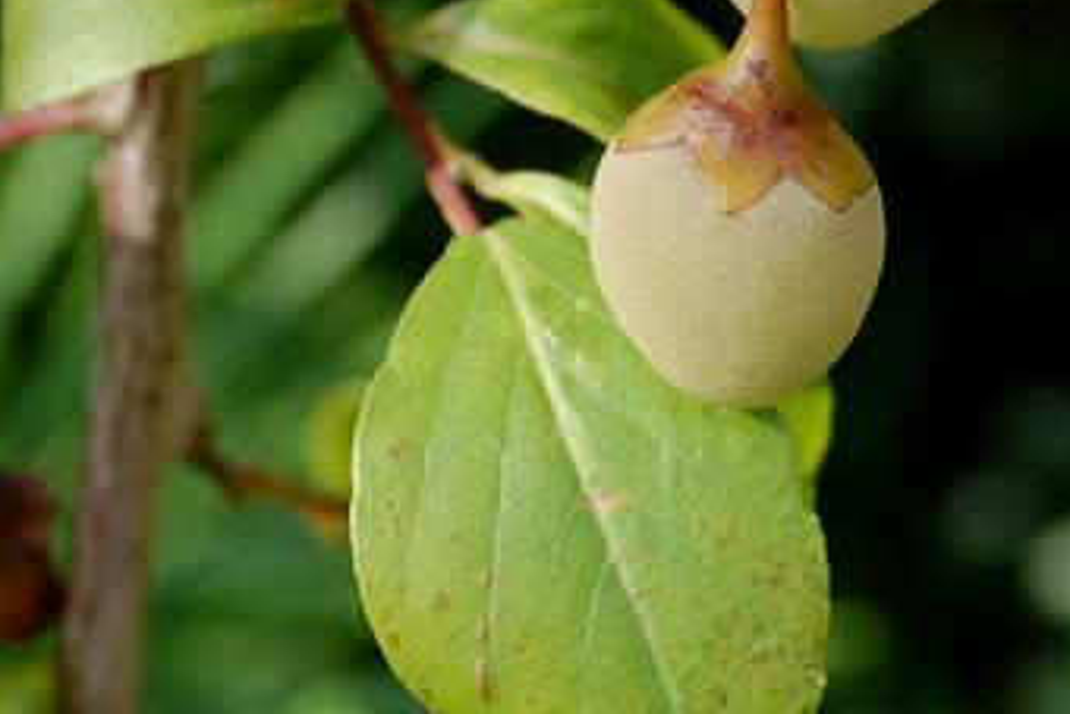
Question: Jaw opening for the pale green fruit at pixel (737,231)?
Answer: roughly 1.1 centimeters

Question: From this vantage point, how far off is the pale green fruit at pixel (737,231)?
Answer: It's 16.0 centimeters away.

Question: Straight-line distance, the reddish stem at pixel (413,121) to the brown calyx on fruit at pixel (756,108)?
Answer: Around 2.6 centimeters, point to point.

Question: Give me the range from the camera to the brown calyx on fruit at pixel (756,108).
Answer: Somewhere near 16.2 centimeters.

